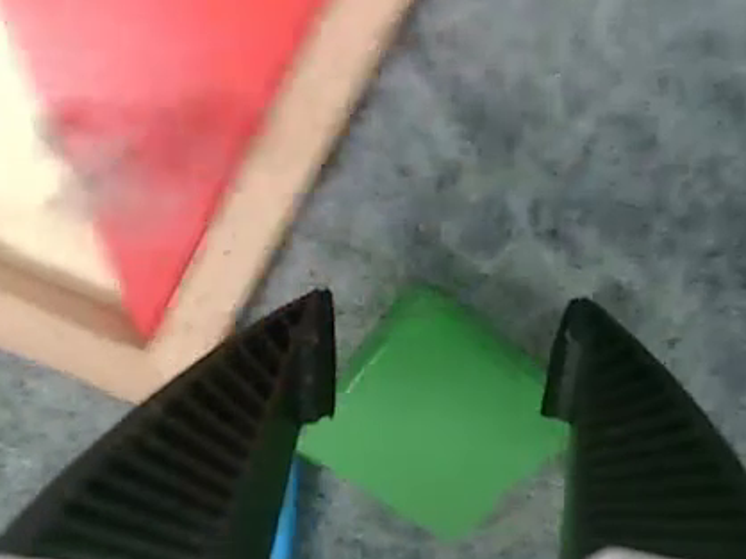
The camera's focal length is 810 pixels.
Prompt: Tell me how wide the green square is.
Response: approximately 3.6 cm

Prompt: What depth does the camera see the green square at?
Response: approximately 13.6 cm

